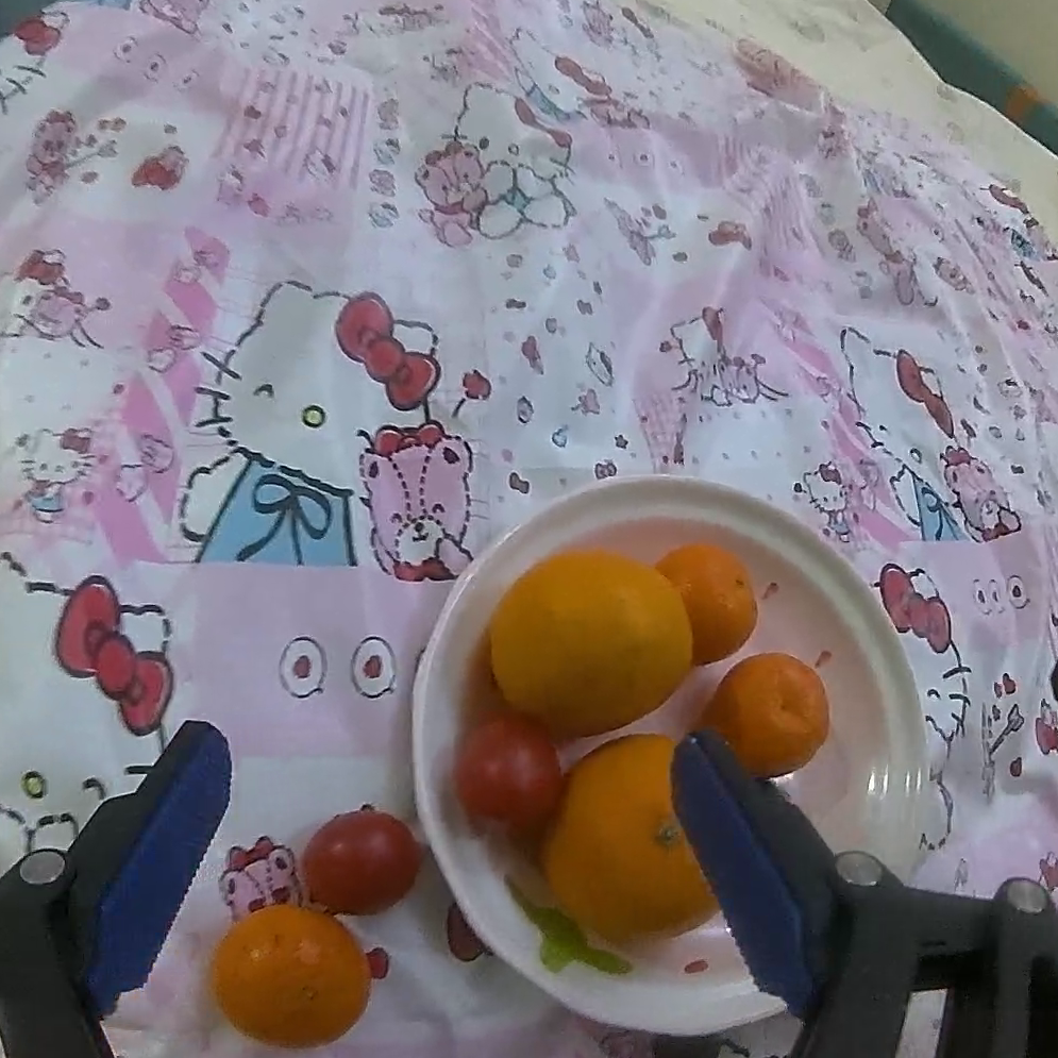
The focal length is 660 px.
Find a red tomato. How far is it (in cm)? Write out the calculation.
Position in the image: (506, 769)
Edges: (456, 754), (562, 796)
Apparent size = sqrt((562 - 456)^2 + (796 - 754)^2) = 114 px
Physical size ≈ 3.2 cm
Distance from the camera = focal length * physical size / apparent size = 660 * 3.2 / 114 = 18.5 cm
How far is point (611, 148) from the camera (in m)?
0.357
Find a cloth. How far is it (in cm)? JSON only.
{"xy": [337, 251], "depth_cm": 27.7}
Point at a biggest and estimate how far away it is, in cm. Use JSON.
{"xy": [591, 644], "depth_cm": 17.7}
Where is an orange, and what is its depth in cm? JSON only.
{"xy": [291, 974], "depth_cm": 13.9}
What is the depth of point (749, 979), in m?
0.166
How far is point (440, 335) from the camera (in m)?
0.262
